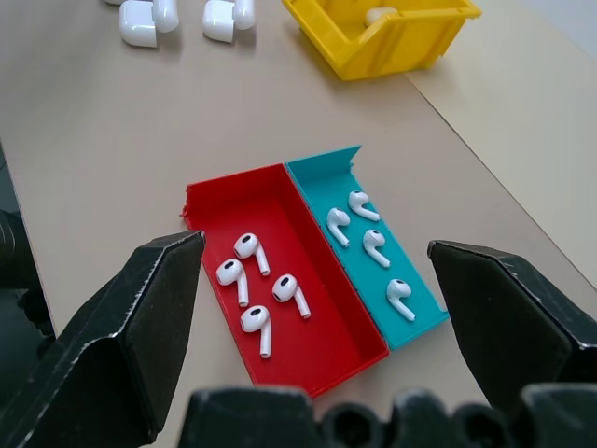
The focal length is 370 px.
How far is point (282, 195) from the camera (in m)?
0.269
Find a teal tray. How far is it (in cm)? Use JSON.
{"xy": [324, 179], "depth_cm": 29.8}
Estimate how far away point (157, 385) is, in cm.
6.7
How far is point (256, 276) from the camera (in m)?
0.239
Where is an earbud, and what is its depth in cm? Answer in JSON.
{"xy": [256, 317], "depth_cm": 21.4}
